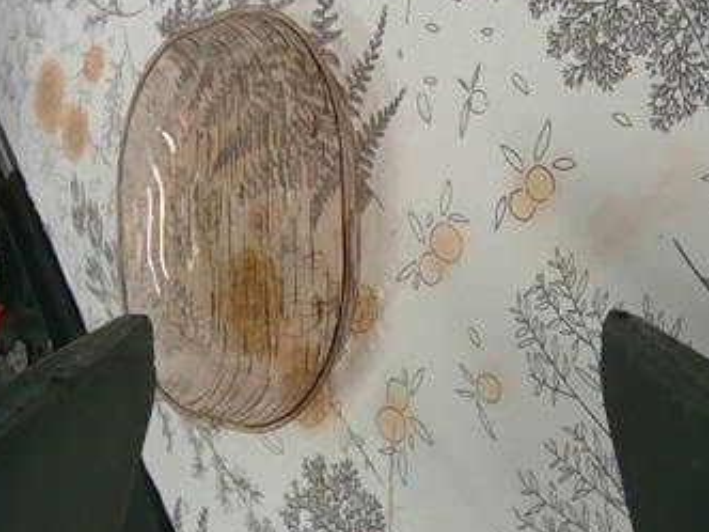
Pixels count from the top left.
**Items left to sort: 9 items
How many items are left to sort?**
There are 9 items left to sort.

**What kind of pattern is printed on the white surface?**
Plants, leaves and round fruits

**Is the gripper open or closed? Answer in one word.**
Open

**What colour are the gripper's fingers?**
Dark grey or black

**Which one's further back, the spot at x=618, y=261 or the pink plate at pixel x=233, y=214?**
The pink plate at pixel x=233, y=214.

